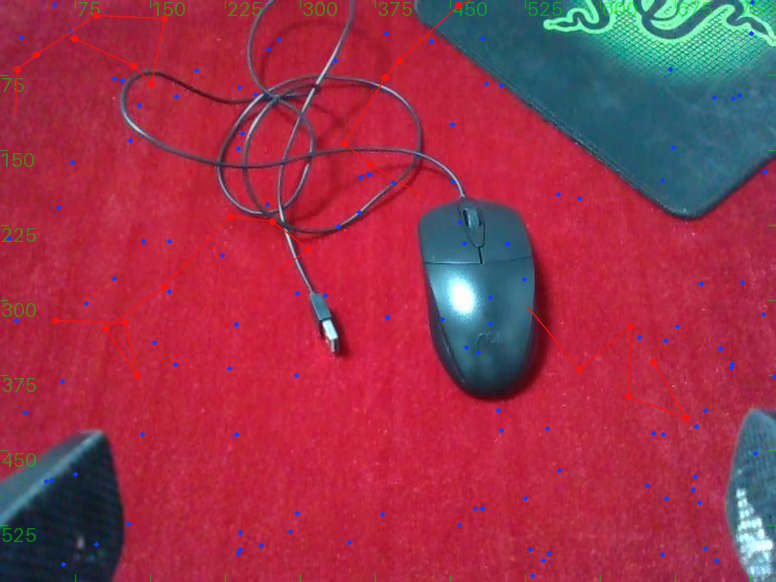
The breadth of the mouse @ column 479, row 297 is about 2.4 inches.
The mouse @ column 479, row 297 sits 13.3 inches from the camera.
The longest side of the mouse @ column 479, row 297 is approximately 4.8 inches.
